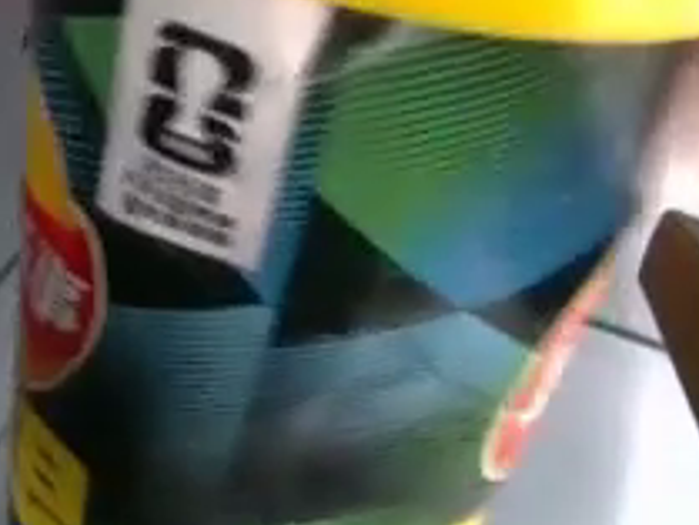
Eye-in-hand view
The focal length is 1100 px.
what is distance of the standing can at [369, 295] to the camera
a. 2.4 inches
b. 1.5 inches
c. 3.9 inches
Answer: c
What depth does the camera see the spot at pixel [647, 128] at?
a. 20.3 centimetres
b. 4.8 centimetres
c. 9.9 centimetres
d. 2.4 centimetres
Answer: c
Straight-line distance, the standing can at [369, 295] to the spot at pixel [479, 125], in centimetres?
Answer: 1.9 centimetres.
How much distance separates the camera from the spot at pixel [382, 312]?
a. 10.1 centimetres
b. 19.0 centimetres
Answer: a
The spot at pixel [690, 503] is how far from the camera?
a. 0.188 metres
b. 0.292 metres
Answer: b
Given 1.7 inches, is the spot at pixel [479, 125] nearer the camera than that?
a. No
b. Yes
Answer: a
